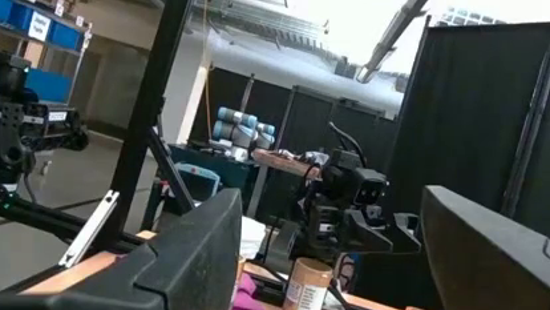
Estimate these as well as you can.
> Looking from the camera, how much further away is the point at (x=259, y=81) than the point at (x=385, y=266)? (Unit: cm) Return JSON.
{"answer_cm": 325}
> depth of the point at (x=199, y=145) relative to the point at (x=524, y=92), how much more
(Unit: cm) Return JSON.
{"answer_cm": 162}
> distance camera the point at (x=83, y=266)
(Unit: cm) Return JSON.
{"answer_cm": 69}
